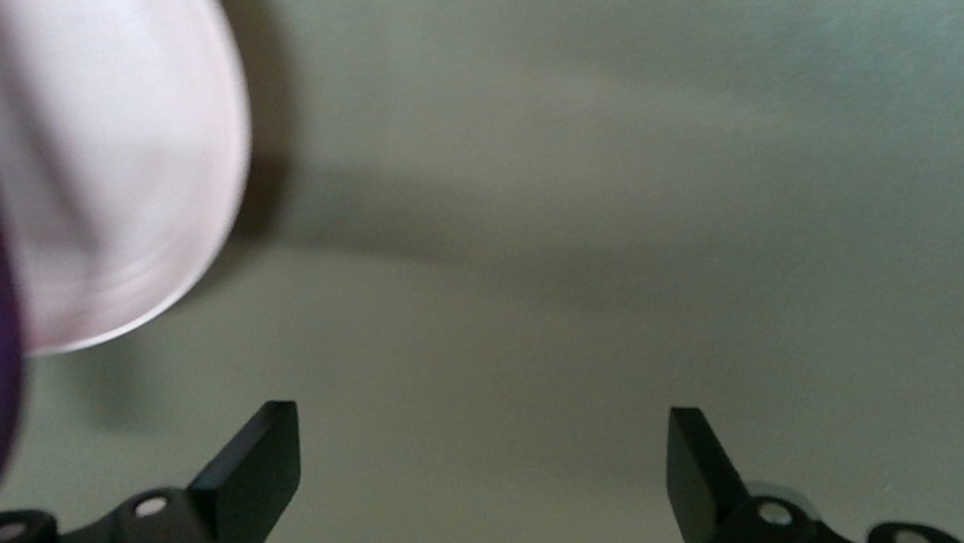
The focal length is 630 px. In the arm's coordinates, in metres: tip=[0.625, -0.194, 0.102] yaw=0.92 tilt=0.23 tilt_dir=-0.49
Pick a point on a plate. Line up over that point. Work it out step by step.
Plate: at (123, 107)
Spot straight below the gripper: (489, 275)
Error right in the image ~ -0.132 m
Error up in the image ~ 0.076 m
Image right, in the arm's axes = (cos(yaw), sin(yaw)) = (cos(0.92), sin(0.92)) = (0.606, 0.796)
Image up, in the arm's axes = (-sin(yaw), cos(yaw)) = (-0.796, 0.606)
Move = error right * image right + error up * image up = -0.132 * (0.606, 0.796) + 0.076 * (-0.796, 0.606) = (-0.140, -0.059) m
Goal = tip + move = (0.625, -0.194) + (-0.140, -0.059) = (0.485, -0.253) m
Length of the move = sqrt((-0.140)**2 + (-0.059)**2) = 0.152 m
Lined up already (within 0.02 m)? 0.152 >= 0.02, so no
